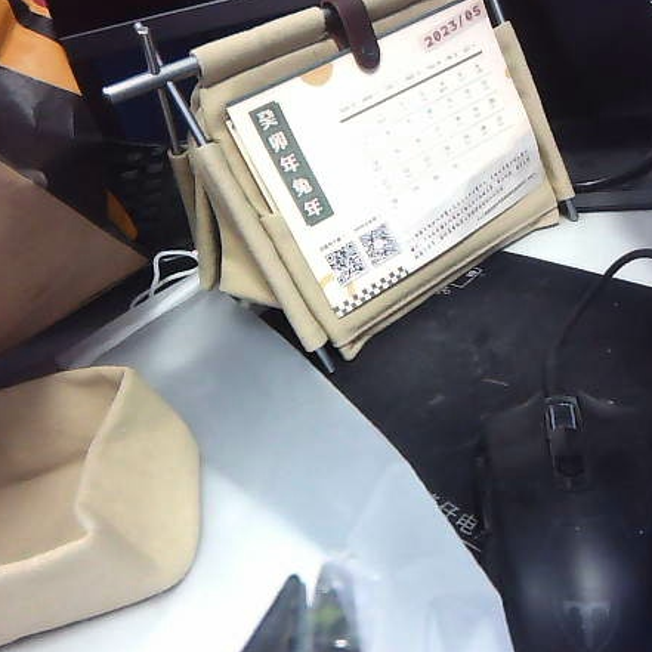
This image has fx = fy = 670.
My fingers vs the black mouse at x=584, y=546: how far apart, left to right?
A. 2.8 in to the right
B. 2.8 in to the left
A.
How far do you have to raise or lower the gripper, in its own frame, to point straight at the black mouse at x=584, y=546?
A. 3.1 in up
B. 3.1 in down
B.
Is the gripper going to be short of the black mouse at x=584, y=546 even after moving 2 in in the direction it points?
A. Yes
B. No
A.
